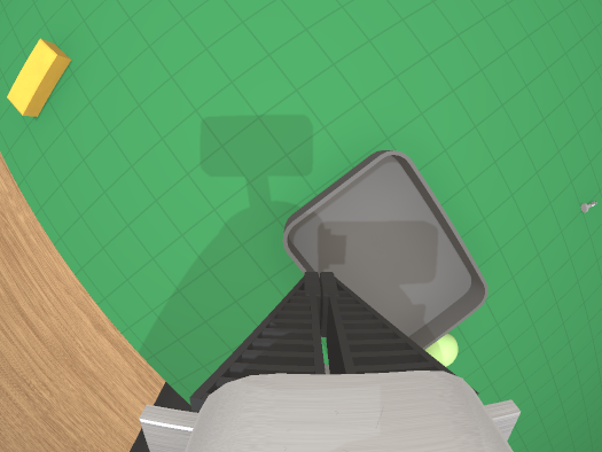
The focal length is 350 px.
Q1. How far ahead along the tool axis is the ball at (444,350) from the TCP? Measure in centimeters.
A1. 9.3

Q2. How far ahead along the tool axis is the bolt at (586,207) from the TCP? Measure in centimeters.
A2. 12.0

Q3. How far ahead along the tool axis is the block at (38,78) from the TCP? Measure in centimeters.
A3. 9.6

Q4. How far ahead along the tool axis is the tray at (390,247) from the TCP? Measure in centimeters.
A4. 12.2

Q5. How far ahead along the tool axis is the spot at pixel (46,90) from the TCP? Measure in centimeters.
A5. 11.2

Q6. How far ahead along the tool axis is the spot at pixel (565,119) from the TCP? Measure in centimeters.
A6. 13.0

